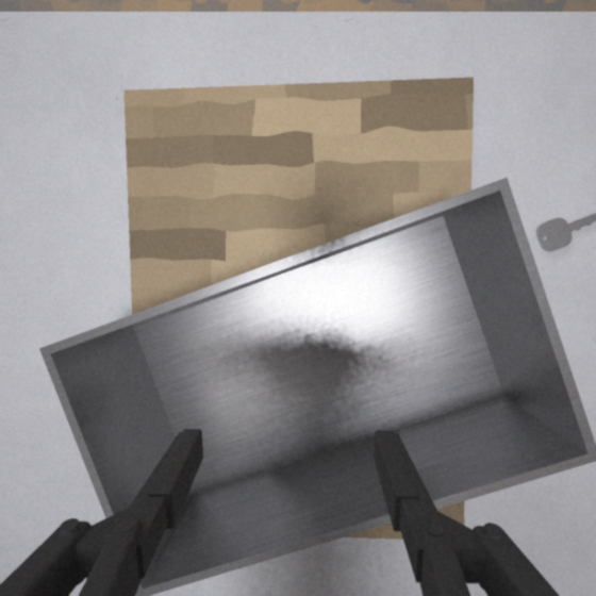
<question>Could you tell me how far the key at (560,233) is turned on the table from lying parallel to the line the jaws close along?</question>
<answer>22 degrees.</answer>
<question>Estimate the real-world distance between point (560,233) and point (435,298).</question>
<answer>3.9 inches.</answer>
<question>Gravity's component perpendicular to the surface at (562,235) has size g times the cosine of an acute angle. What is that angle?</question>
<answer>0 degrees.</answer>
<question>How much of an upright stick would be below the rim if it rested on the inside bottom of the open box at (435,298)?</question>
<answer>3.8 inches.</answer>
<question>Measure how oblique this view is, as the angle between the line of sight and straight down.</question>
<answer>5 degrees.</answer>
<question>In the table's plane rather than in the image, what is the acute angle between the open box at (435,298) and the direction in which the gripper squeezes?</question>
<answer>20 degrees.</answer>
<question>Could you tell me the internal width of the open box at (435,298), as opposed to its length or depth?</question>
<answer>5.4 inches.</answer>
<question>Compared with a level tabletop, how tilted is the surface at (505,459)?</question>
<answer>90 degrees.</answer>
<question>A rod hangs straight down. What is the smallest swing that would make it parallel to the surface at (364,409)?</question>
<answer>90 degrees.</answer>
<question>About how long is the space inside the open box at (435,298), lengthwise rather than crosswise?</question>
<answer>9.6 inches.</answer>
